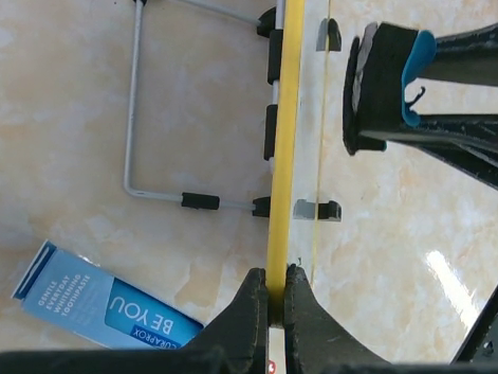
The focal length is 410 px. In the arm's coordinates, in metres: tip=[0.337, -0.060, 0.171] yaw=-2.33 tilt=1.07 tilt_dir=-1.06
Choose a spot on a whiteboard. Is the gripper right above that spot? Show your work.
Whiteboard: at (287, 129)
Spot straight below the gripper: (177, 278)
Gap right in the image ≈ -0.014 m (measured parallel to the ground, though from here the point appears right of the landing spot)
Gap up in the image ≈ 0.042 m
Image right, in the arm's axes = (cos(yaw), sin(yaw)) = (cos(-2.33), sin(-2.33)) = (-0.688, -0.725)
Image up, in the arm's axes = (-sin(yaw), cos(yaw)) = (0.725, -0.688)
Move = gap right × image right + gap up × image up = -0.014 × (-0.688, -0.725) + 0.042 × (0.725, -0.688) = (0.040, -0.019) m
Goal = tip + move = (0.337, -0.060) + (0.040, -0.019) = (0.377, -0.079) m
Length of the move = √(0.040² + (-0.019)²) = 0.044 m
Lined up (within 0.02 m)? 0.044 ≥ 0.02, so no
